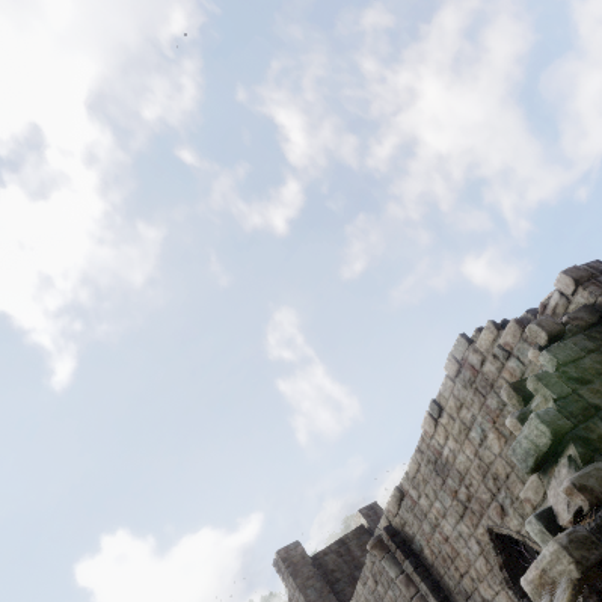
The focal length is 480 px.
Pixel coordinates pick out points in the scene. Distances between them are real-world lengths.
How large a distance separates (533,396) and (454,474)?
5736mm

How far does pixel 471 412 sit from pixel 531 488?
1.98 meters

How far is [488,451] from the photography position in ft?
33.2

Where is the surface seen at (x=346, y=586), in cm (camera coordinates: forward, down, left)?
(2242, 1392, -230)

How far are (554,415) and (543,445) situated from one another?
15.1 inches

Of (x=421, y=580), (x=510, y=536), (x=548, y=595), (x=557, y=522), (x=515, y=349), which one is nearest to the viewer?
(x=548, y=595)

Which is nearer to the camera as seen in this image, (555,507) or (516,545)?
(555,507)

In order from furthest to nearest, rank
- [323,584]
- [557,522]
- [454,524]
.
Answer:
[323,584]
[454,524]
[557,522]

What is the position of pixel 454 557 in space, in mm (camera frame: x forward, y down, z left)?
(11772, 6734, -4059)

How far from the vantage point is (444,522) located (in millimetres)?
11905

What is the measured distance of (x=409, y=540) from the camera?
13.4 meters

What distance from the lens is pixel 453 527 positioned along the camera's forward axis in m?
11.6

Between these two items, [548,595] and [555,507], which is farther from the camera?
[555,507]

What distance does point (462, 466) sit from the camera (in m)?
10.9

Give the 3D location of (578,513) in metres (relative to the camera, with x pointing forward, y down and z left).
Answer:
(4.52, 2.20, -2.87)

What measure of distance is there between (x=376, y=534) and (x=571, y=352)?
10763 mm

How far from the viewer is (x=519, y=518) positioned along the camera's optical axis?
9601 millimetres

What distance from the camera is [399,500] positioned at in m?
13.2

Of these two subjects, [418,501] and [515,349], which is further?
[418,501]

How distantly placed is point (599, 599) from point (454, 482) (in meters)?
7.97

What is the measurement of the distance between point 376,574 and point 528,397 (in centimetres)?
1191

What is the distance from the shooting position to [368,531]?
24.9 metres

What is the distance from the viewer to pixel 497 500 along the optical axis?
33.2 feet
